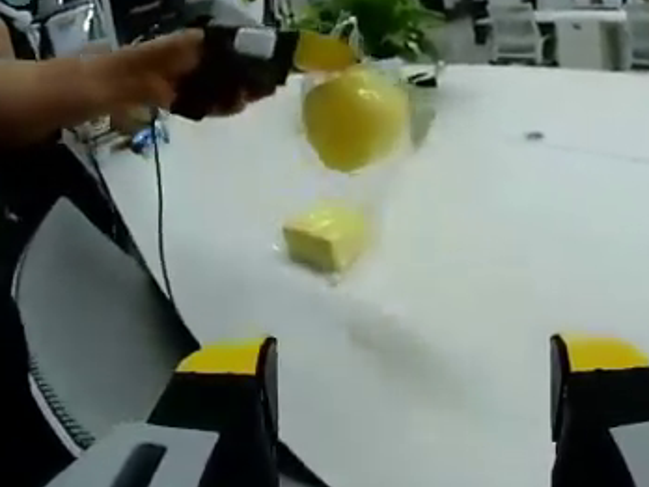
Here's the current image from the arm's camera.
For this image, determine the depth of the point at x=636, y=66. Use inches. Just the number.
79.7

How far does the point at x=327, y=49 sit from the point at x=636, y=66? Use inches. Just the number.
122.0

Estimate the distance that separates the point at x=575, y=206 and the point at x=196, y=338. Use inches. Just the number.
17.8

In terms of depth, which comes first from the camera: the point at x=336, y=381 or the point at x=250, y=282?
point at x=336, y=381

